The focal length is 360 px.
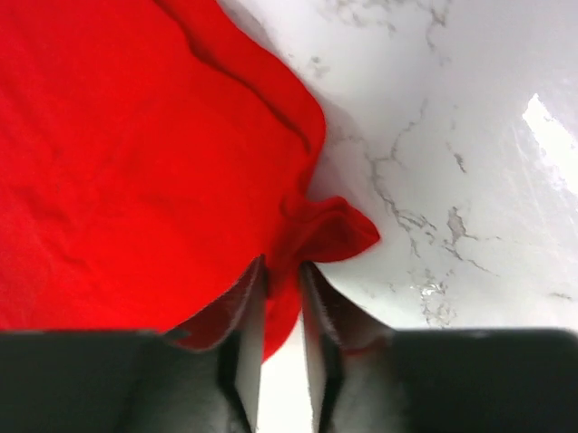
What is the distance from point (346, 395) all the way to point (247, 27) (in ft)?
0.38

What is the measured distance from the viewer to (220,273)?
0.583 ft

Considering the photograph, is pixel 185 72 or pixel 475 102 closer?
pixel 475 102

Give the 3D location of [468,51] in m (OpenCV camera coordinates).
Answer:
(0.049, -0.046, 0.097)

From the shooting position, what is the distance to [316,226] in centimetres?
13.4

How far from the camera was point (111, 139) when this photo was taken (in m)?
0.17

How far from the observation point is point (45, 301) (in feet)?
0.89

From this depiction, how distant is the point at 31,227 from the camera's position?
9.16 inches

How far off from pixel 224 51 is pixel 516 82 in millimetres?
93

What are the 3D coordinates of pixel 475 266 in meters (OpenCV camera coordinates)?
(0.064, 0.017, 0.121)

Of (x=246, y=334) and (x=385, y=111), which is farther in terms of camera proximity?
(x=385, y=111)

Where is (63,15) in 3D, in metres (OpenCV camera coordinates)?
(-0.096, -0.086, 0.150)

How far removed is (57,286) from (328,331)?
25.0cm

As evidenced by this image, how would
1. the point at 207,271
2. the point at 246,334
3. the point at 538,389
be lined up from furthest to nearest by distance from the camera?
the point at 207,271 > the point at 246,334 > the point at 538,389

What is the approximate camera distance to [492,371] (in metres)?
0.03

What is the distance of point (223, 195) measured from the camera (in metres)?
0.15

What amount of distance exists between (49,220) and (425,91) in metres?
0.23

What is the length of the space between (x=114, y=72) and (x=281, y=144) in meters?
0.08

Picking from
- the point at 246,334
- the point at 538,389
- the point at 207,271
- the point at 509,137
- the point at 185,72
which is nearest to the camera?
the point at 538,389

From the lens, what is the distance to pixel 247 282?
114 mm

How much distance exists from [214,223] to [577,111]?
0.444ft

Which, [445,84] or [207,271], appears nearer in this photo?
[445,84]

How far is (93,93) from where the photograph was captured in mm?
161
